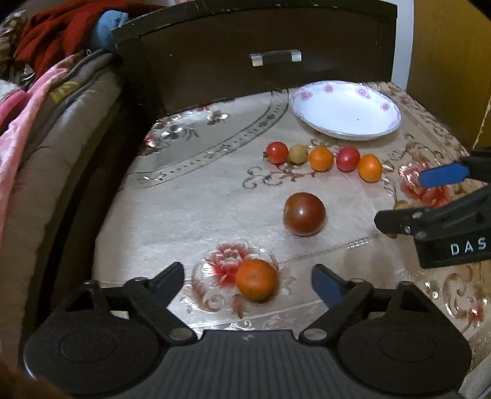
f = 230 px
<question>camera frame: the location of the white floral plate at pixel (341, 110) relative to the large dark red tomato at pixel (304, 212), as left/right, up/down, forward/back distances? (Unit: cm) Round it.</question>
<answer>11 right, 17 up, 13 forward</answer>
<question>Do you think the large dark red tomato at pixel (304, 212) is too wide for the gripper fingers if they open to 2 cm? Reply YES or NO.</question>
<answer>YES</answer>
